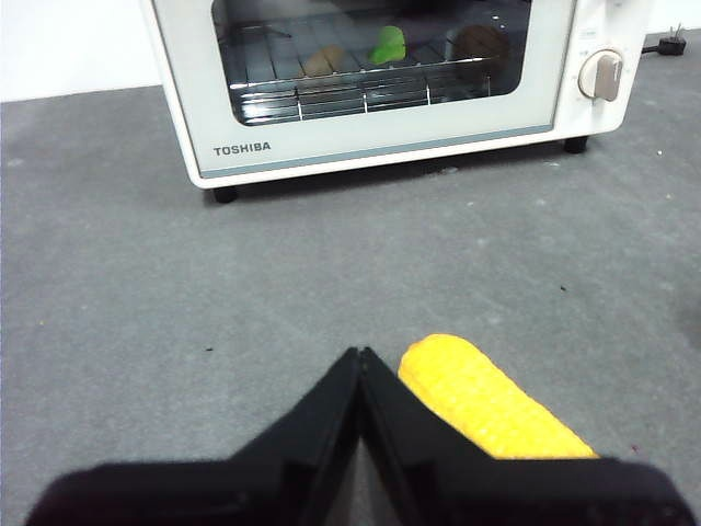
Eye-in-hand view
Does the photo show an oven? Yes.
